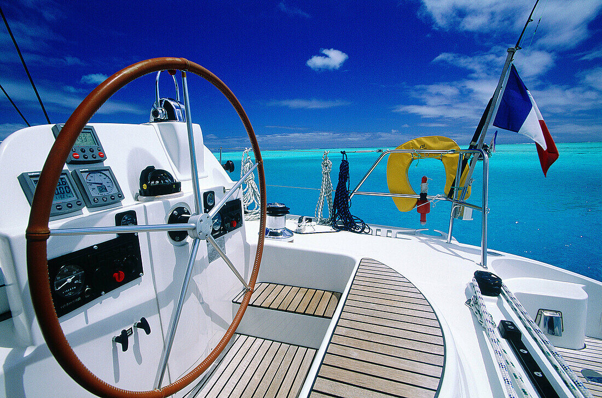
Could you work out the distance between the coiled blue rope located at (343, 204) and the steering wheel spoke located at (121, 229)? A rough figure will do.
1834 millimeters
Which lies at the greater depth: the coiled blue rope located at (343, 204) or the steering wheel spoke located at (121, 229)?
the coiled blue rope
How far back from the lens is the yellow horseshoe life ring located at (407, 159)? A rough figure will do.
2448 millimeters
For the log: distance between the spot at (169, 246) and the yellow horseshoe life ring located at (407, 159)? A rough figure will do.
1952 millimeters
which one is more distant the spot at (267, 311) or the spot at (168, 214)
the spot at (267, 311)
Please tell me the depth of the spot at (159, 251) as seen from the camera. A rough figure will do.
1049 millimeters
